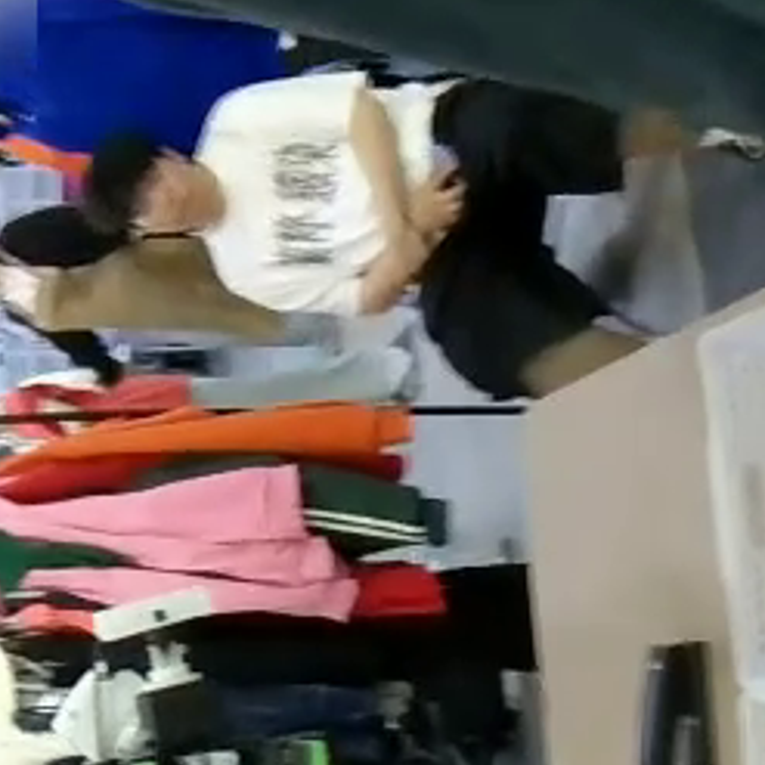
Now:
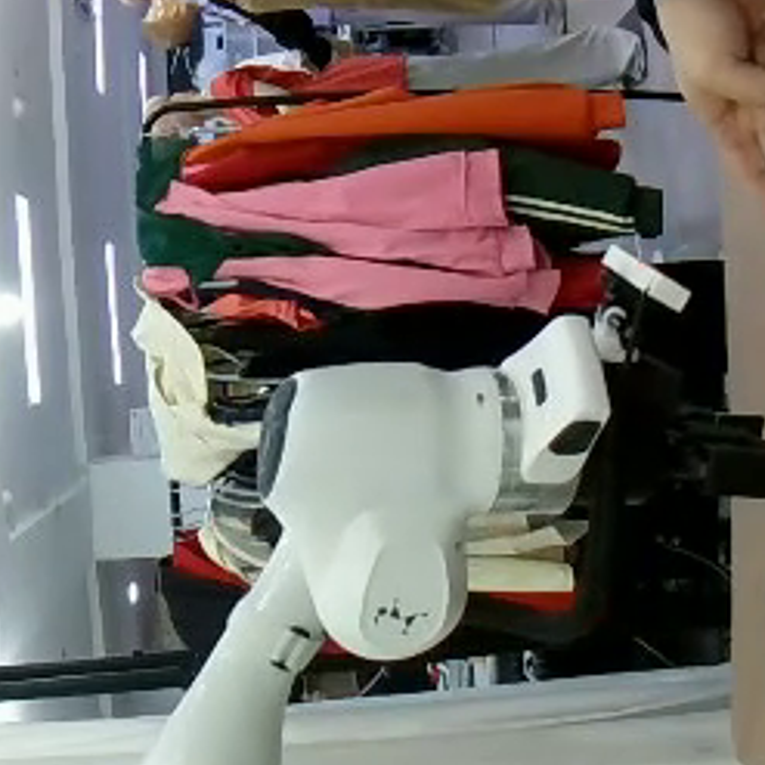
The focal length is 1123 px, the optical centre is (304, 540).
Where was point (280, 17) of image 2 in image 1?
[70, 335]
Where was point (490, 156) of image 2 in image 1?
[289, 471]
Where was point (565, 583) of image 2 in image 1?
out of view
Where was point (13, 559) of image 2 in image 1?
out of view
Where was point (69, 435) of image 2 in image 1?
out of view
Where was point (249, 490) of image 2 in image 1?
out of view
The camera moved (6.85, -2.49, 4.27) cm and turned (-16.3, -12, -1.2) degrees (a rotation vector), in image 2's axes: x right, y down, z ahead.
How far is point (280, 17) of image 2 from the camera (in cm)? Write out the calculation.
Match in image 1: (70, 335)
Lens distortion: too large to triangulate
Estimated depth ~ 300.2 cm
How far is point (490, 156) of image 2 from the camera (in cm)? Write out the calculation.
Match in image 1: (289, 471)
Lens distortion: too large to triangulate
Estimated depth ~ 169.5 cm
